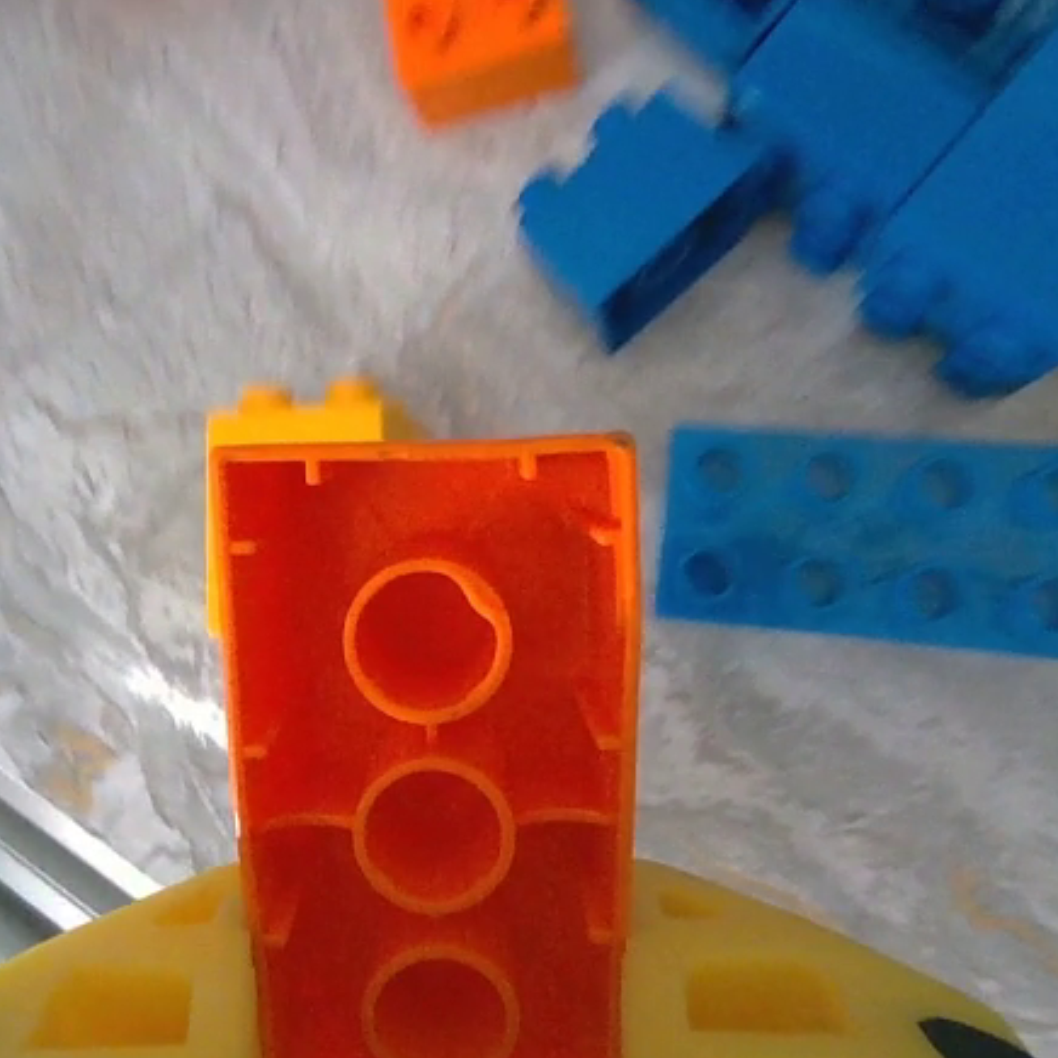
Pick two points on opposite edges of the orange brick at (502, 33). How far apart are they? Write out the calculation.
Real span ≈ 3.1 cm
Edges: (393, 52), (570, 22)
Span in the image = √((570 − 393)² + (52 − 22)²) = 180 px
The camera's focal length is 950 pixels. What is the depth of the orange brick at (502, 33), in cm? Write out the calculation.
Depth = focal length × real span / span in the image = 950 × 3.1 / 180 = 16.4 cm
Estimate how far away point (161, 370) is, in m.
0.200
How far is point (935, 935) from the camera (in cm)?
15.7
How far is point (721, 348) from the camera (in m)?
0.171
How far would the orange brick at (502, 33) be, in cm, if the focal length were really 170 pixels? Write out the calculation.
Depth = focal length × real span / span in the image = 170 × 3.1 / 180 = 2.9 cm
